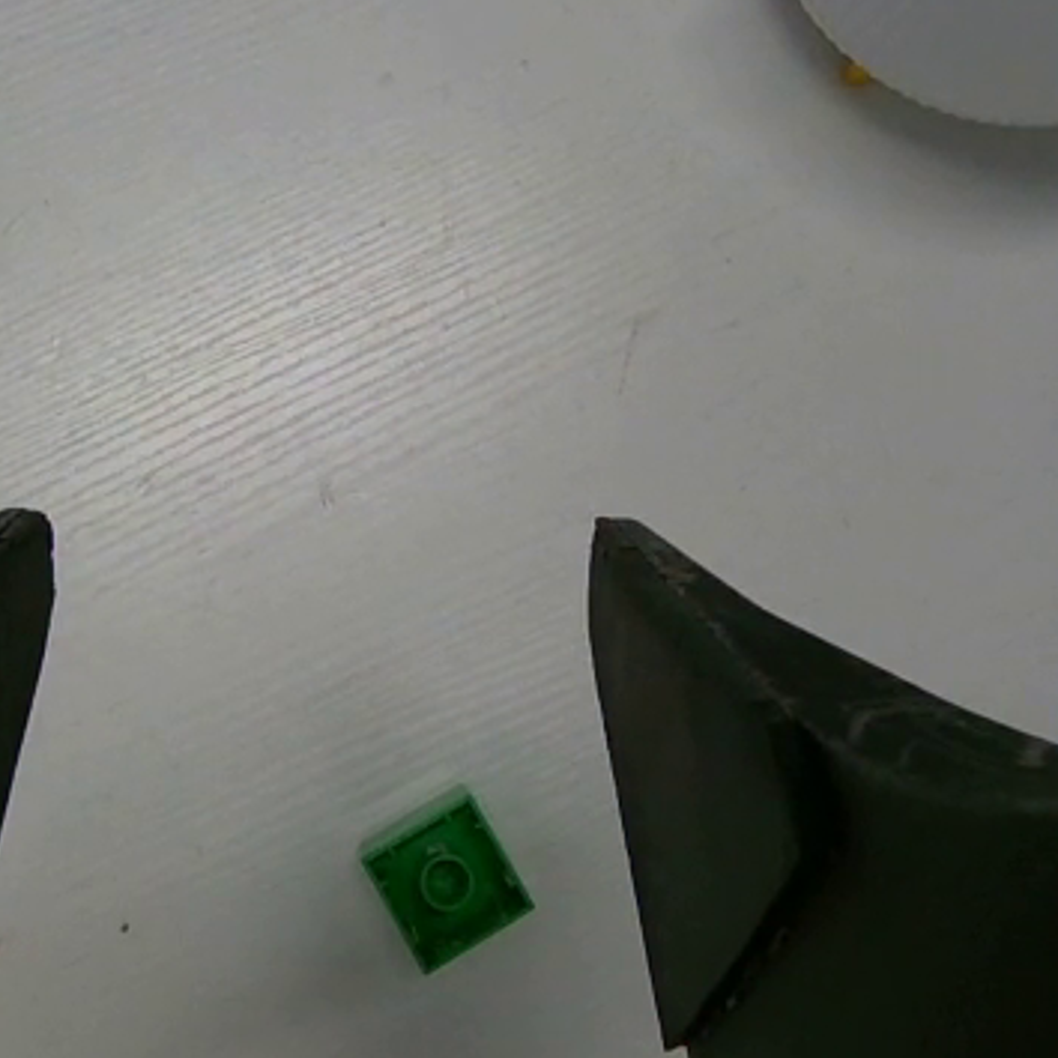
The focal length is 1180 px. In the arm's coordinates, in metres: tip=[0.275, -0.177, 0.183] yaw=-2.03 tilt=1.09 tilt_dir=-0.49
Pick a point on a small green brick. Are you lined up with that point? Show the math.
Small green brick: pixel (446, 880)
Where the gripper would land, going straight down: (305, 598)
Gap right in the picture ≈ 0.035 m
Gap up in the picture ≈ -0.069 m
Picture right, in the arm's axes = (cos(yaw), sin(yaw)) = (cos(-2.03), sin(-2.03)) = (-0.443, -0.896)
Picture up, in the arm's axes = (-sin(yaw), cos(yaw)) = (0.896, -0.443)
Move = gap right × picture right + gap up × picture up = 0.035 × (-0.443, -0.896) + (-0.069) × (0.896, -0.443) = (-0.077, -0.001) m
Goal = tip + move = (0.275, -0.177) + (-0.077, -0.001) = (0.198, -0.178) m
Distance to move = √((-0.077)² + (-0.001)²) = 0.077 m
Lined up (within 0.02 m)? 0.077 ≥ 0.02, so no
